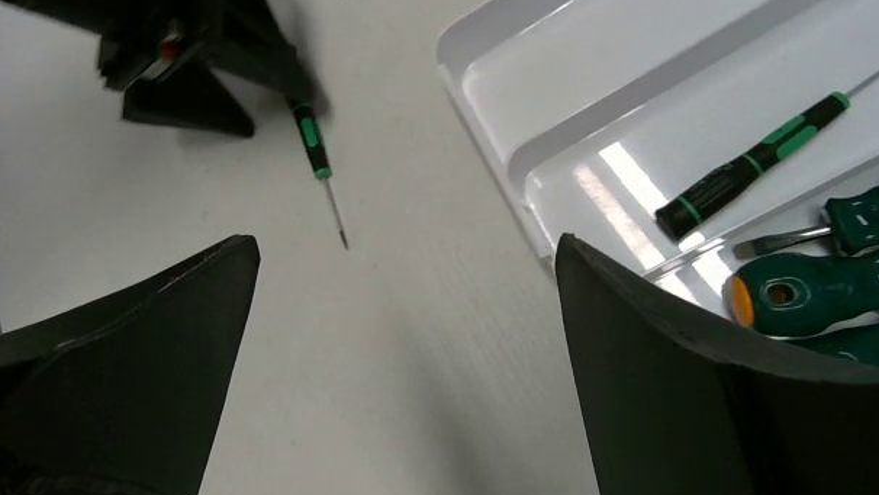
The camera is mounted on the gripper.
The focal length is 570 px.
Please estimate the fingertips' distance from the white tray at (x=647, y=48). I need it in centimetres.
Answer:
about 21.5 centimetres
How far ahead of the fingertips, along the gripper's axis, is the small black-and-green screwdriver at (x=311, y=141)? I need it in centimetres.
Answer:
about 16.9 centimetres
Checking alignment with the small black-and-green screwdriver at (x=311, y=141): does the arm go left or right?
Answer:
left
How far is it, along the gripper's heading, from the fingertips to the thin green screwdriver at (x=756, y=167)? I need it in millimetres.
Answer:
about 89 millimetres
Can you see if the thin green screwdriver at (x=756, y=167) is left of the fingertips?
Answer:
no
